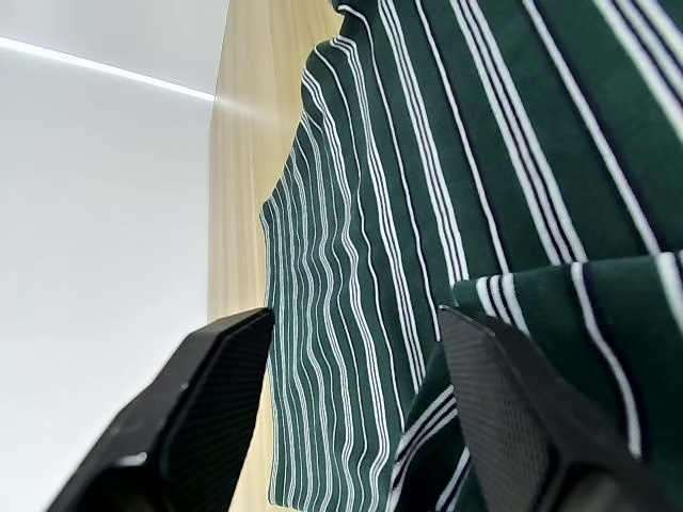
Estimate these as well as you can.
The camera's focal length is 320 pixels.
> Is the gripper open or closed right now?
It's open
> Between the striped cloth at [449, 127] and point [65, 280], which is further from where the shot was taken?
point [65, 280]
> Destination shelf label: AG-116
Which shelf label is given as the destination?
The destination shelf label is AG-116.
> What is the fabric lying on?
A light wooden surface
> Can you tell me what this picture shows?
A dark green cloth with white stripes is spread over a light wooden surface, with two black gripper fingers reaching in from the bottom and a pale area to the left.
